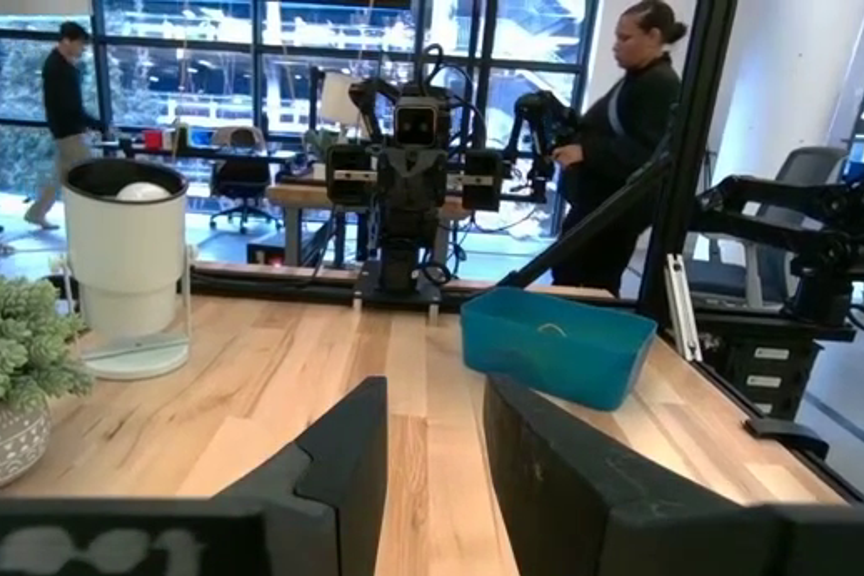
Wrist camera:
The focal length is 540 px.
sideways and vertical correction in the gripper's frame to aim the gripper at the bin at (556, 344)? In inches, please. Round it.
6 right; 6 down

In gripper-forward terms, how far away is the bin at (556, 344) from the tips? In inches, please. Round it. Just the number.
15

